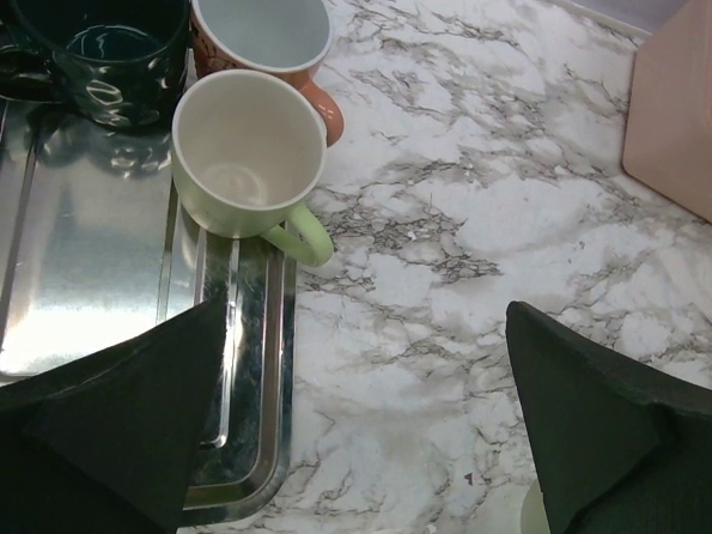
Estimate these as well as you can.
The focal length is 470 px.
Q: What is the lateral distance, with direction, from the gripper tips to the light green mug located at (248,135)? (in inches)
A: left: 3.5 inches
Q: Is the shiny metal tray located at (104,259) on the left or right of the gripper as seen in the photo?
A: left
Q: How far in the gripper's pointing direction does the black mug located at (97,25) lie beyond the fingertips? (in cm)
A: roughly 24.2 centimetres
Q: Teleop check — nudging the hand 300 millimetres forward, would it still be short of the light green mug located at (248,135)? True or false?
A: false
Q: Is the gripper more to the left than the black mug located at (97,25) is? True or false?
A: false
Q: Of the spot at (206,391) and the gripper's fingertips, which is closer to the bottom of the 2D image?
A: the spot at (206,391)
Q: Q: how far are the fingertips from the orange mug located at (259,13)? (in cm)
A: roughly 23.1 centimetres
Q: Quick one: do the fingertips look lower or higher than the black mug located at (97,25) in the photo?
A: lower
